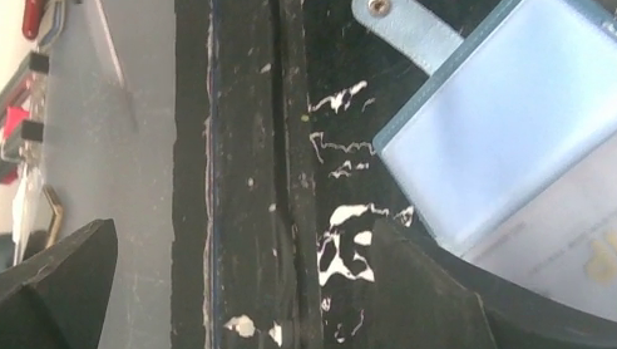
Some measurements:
Find the distance between pixel (360, 10) and the camera.
Answer:
263 millimetres
what is the distance from camera to pixel (399, 101) minus the distance to pixel (425, 242)
Answer:
150 millimetres
How far is pixel (315, 288) from where the picture was taken?
Answer:
298 millimetres
